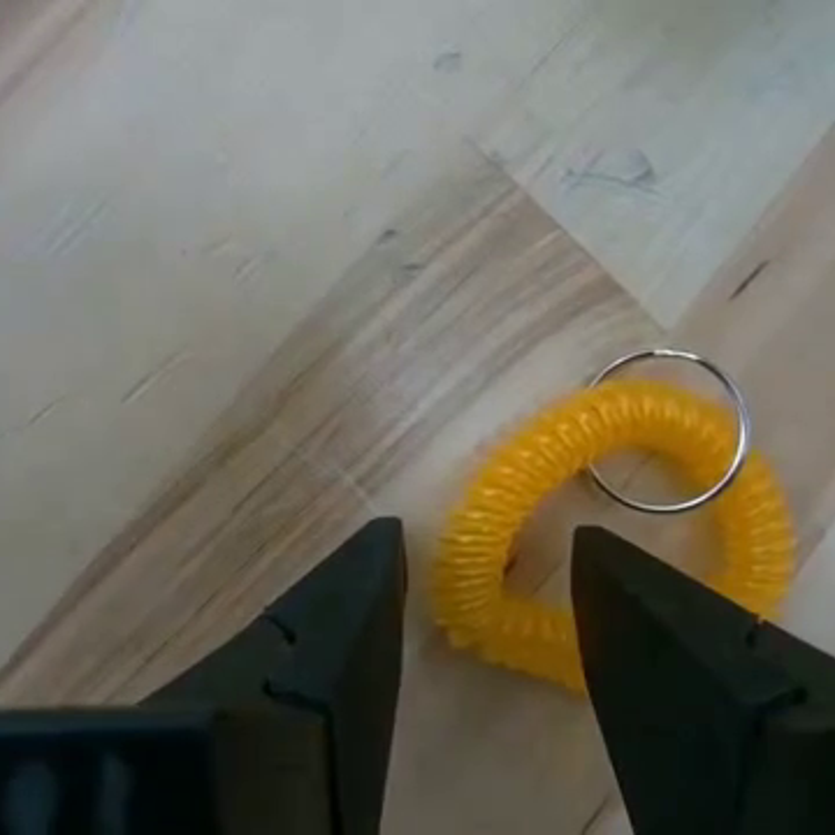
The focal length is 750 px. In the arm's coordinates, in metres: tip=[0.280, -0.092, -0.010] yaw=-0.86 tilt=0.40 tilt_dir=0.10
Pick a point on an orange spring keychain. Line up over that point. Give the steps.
Orange spring keychain: at (627, 414)
Spot straight below the gripper: (493, 555)
Offset right in the picture ≈ 0.013 m
Offset up in the picture ≈ 0.021 m
Picture right, in the arm's axes = (cos(yaw), sin(yaw)) = (cos(-0.86), sin(-0.86)) = (0.652, -0.758)
Picture up, in the arm's axes = (-sin(yaw), cos(yaw)) = (0.758, 0.652)
Move = offset right · picture right + offset up · picture up = 0.013 · (0.652, -0.758) + 0.021 · (0.758, 0.652) = (0.024, 0.004) m
Goal = tip + move = (0.280, -0.092) + (0.024, 0.004) = (0.304, -0.088) m
Distance to move = √(0.024² + 0.004²) = 0.024 m
Lined up before the move (within 0.02 m)? 0.024 ≥ 0.02, so no
